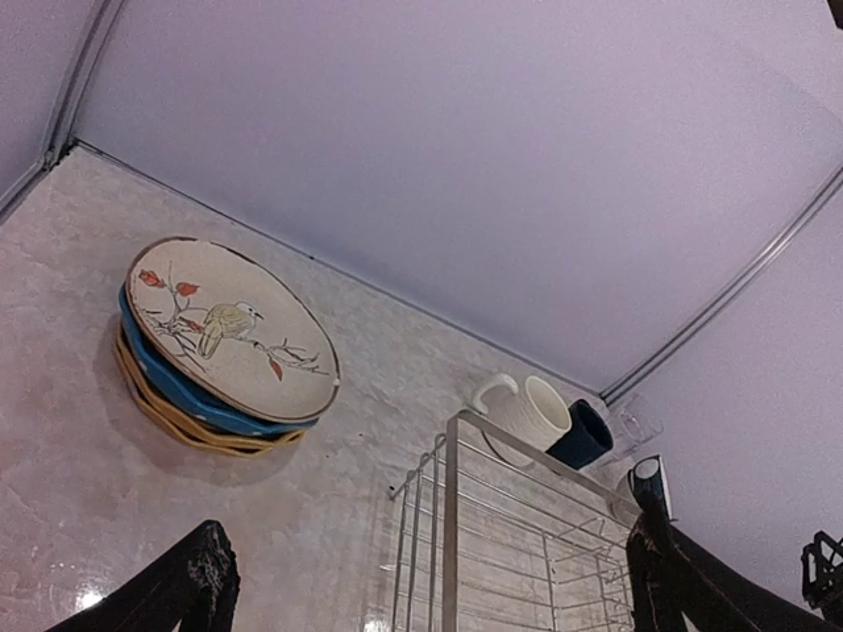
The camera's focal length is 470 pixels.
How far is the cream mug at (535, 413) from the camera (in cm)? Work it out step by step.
True size ≈ 12.1 cm
Edge pixels: (486, 380), (564, 432)
Size in the image = √((564 − 486)² + (432 − 380)²) = 94 px
Depth = focal length × true size ÷ size in the image = 470 × 12.1 ÷ 94 = 60.5 cm
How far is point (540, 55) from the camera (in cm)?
51.4
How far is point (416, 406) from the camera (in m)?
0.550
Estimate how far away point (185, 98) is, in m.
0.464
